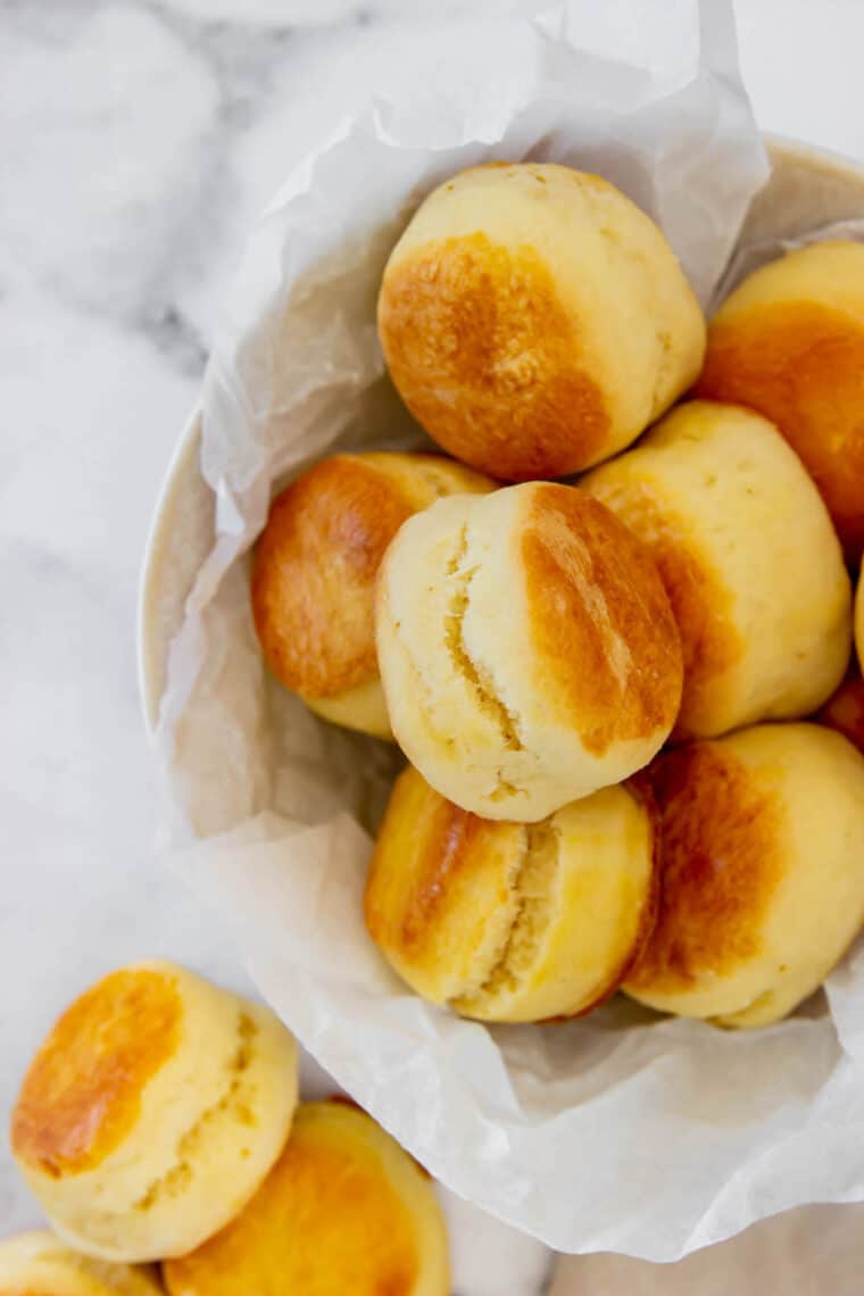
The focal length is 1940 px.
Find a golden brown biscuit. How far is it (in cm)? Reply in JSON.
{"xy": [523, 648], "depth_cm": 34.3}
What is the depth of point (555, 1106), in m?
0.403
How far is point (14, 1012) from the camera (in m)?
0.485
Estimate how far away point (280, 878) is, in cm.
40.5
